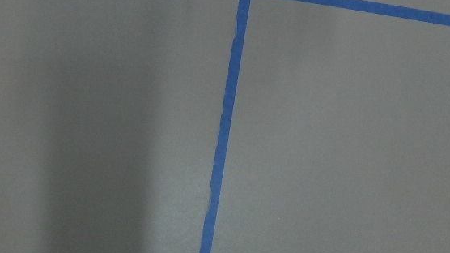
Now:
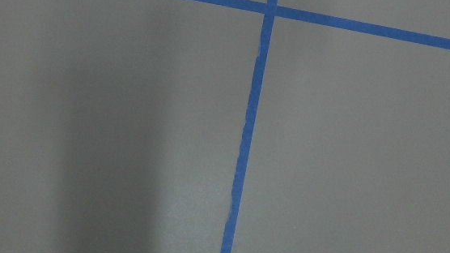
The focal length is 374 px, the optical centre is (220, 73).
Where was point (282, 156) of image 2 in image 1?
[263, 143]
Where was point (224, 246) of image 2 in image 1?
[205, 240]
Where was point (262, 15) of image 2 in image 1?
out of view
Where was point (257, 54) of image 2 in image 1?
[234, 36]
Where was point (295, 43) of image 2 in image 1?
[274, 22]
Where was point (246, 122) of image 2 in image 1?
[224, 108]
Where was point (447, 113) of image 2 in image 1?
[439, 93]
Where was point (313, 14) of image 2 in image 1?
out of view
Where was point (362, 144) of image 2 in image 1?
[349, 128]
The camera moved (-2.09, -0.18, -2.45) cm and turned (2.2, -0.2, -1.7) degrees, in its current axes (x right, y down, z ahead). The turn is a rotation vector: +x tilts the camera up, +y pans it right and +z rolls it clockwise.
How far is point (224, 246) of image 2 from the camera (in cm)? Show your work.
In image 1: (205, 240)
Lens distortion: small
Without the rotation = (205, 240) rotated by (-2.2, 0.2, 1.7) degrees = (201, 257)
Parallax in x = 201 - 224 = -23 px
Pixels from centre = 201 - 220 = -19 px
Depth = (focal length * move right - pixels from centre * move ahead) / parallax = (374 * (-2.09) - (-19) * (-2.45)) / (-23) = (-781.66 - 46.55) / (-23) = -828.21 / (-23) = 36.0 cm
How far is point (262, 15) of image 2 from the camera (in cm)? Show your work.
In image 1: out of view, so can't triangulate
Depth by eye ~ 35.4 cm
